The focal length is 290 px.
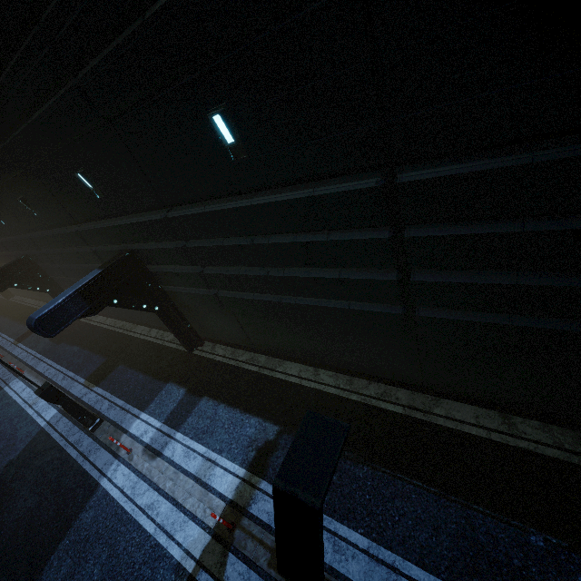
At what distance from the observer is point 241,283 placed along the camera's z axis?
27.0 ft

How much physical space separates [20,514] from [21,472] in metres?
1.91

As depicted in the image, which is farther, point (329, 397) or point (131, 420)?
point (131, 420)

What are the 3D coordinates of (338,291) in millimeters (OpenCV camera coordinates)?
(1079, 31, 6578)

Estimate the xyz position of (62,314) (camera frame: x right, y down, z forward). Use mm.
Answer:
(-6662, 702, 8477)

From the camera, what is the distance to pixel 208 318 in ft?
37.5

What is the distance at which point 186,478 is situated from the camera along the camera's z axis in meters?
8.18

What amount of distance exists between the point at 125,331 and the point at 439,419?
15553 mm

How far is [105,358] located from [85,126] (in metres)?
11.5

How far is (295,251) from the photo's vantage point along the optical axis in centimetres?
637

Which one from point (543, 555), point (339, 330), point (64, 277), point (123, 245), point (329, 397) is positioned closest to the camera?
point (543, 555)

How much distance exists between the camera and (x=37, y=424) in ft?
40.8

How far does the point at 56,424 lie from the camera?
11984 mm

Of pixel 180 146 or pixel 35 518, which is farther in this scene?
pixel 35 518

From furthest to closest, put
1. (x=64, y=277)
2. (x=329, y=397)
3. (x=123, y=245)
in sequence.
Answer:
1. (x=64, y=277)
2. (x=123, y=245)
3. (x=329, y=397)

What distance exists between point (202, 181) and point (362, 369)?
22.0 ft

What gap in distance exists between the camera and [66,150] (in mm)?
8312

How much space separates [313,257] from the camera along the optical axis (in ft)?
20.4

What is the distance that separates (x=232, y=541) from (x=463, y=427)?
594 centimetres

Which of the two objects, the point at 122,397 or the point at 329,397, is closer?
the point at 329,397

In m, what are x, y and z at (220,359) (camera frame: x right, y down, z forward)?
(-2.81, 2.74, 11.59)

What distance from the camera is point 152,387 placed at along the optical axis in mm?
11711

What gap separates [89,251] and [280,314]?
30.1ft
